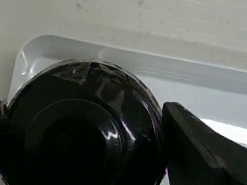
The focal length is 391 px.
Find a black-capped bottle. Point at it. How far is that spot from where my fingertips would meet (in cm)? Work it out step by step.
Where the fingertips would meet: pixel (84, 112), depth: about 14.9 cm
Black-capped bottle: pixel (82, 143), depth: about 11.2 cm
Forward = object depth - fingertip depth = 11.2 - 14.9 = -3.7 cm
Right of the fingertips: about 0.1 cm
Down from the fingertips: about 0.5 cm
Distance = sqrt(forward^2 + right^2 + down^2) = sqrt((-3.7)^2 + 0.1^2 + 0.5^2) = 3.7 cm
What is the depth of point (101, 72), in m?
0.120
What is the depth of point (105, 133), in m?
0.112
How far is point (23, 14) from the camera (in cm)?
27.3
